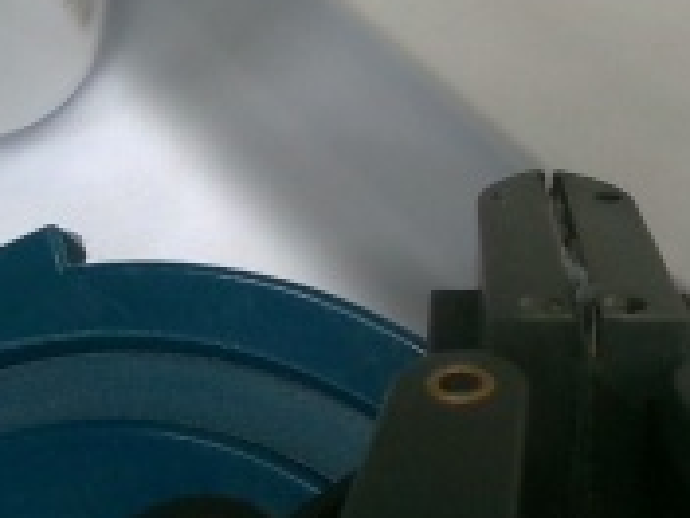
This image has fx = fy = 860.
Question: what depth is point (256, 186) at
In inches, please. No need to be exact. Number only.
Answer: 8

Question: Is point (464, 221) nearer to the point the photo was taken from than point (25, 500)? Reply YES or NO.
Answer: NO

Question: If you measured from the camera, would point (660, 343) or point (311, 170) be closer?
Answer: point (660, 343)

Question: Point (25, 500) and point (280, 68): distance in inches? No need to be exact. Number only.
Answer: 5

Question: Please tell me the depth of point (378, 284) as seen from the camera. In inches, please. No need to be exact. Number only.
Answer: 7

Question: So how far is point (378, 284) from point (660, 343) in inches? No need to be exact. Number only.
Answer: 4

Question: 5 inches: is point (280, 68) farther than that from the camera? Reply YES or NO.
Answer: YES

